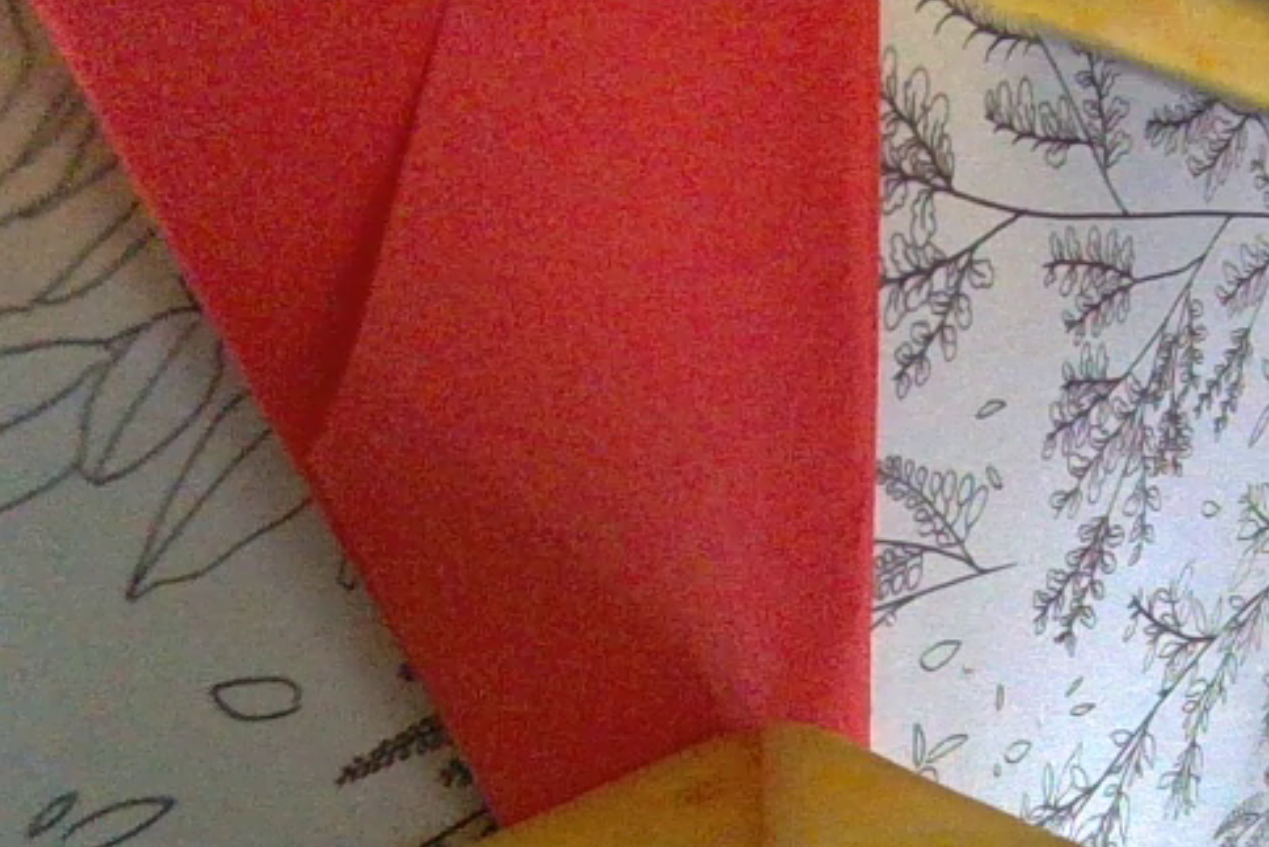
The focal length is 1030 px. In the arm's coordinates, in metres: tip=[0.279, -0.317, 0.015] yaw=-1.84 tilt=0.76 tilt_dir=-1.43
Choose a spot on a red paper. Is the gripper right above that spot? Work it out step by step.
Red paper: pixel (580, 433)
Where the gripper would land: (751, 775)
Offset right in the image: about -0.018 m
Offset up in the image: about 0.035 m
Image right, in the arm's axes = (cos(yaw), sin(yaw)) = (cos(-1.84), sin(-1.84)) = (-0.266, -0.964)
Image up, in the arm's axes = (-sin(yaw), cos(yaw)) = (0.964, -0.266)
Move = offset right * image right + offset up * image up = -0.018 * (-0.266, -0.964) + 0.035 * (0.964, -0.266) = (0.039, 0.008) m
Goal = tip + move = (0.279, -0.317) + (0.039, 0.008) = (0.318, -0.309) m
Distance to move = sqrt(0.039^2 + 0.008^2) = 0.040 m
Lined up (within 0.02 m)? 0.040 >= 0.02, so no
